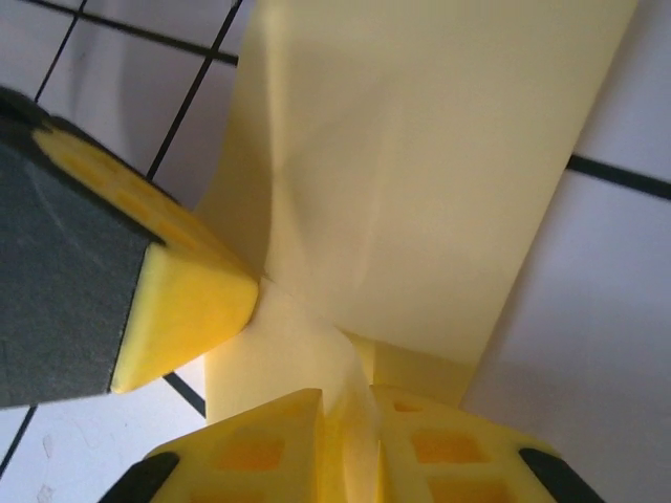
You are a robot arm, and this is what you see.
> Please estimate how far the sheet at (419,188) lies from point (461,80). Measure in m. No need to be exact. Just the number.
0.03
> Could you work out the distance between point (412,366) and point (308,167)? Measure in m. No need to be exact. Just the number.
0.06
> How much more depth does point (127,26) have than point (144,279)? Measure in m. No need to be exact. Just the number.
0.09
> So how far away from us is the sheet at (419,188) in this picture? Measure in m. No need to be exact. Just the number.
0.10
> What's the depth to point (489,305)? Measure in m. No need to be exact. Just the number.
0.09
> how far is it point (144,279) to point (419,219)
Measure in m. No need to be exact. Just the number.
0.06
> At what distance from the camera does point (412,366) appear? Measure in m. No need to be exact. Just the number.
0.10
